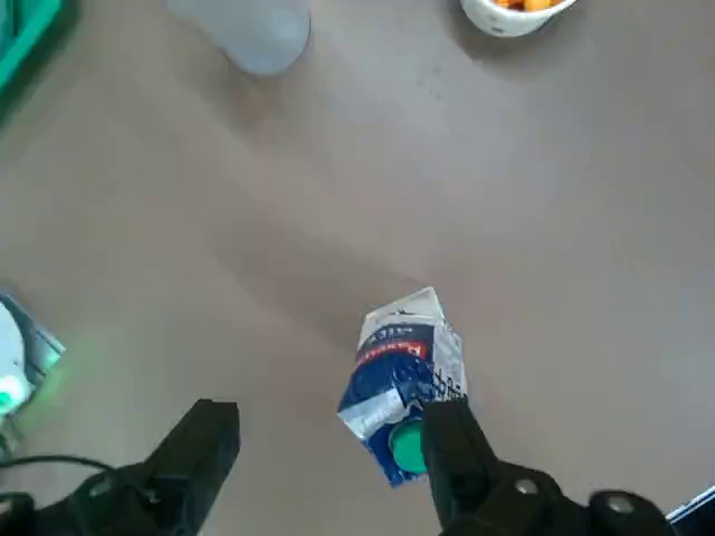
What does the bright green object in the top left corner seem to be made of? It seems to be made of plastic.
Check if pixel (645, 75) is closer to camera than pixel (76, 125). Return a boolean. true
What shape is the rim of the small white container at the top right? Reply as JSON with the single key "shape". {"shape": "round"}
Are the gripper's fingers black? Yes, they are black.
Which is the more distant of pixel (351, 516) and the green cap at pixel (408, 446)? pixel (351, 516)
